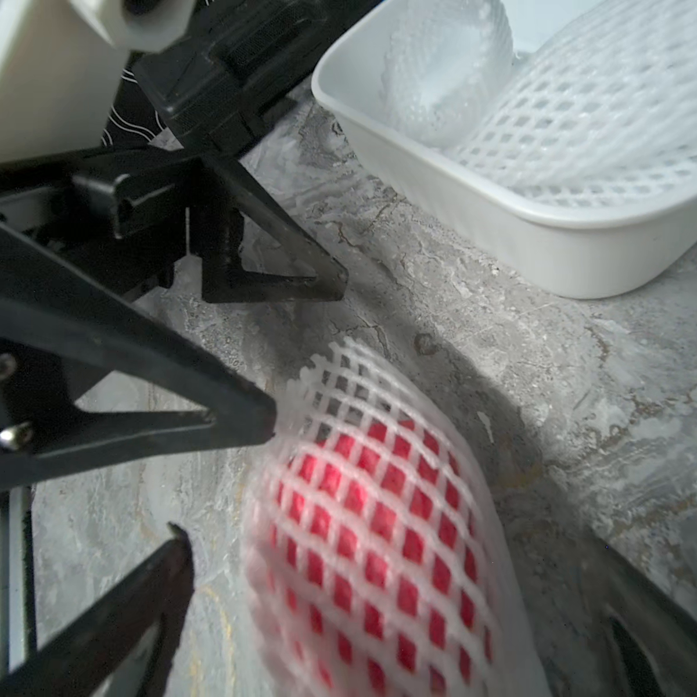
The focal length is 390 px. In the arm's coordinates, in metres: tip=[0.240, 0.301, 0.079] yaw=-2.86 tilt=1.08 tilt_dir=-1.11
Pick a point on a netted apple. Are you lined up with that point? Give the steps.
Netted apple: at (377, 530)
Going straight down, the gripper lands at: (392, 564)
Gap right in the picture ≈ -0.004 m
Gap up in the picture ≈ 0.007 m
Picture right, in the arm's axes = (cos(yaw), sin(yaw)) = (cos(-2.86), sin(-2.86)) = (-0.961, -0.278)
Picture up, in the arm's axes = (-sin(yaw), cos(yaw)) = (0.278, -0.961)
Move = gap right × picture right + gap up × picture up = -0.004 × (-0.961, -0.278) + 0.007 × (0.278, -0.961) = (0.006, -0.006) m
New position = tip + move = (0.240, 0.301) + (0.006, -0.006) = (0.246, 0.295) m
Length of the move = √(0.006² + (-0.006)²) = 0.008 m
Lined up (within 0.02 m)? 0.008 < 0.02, so yes
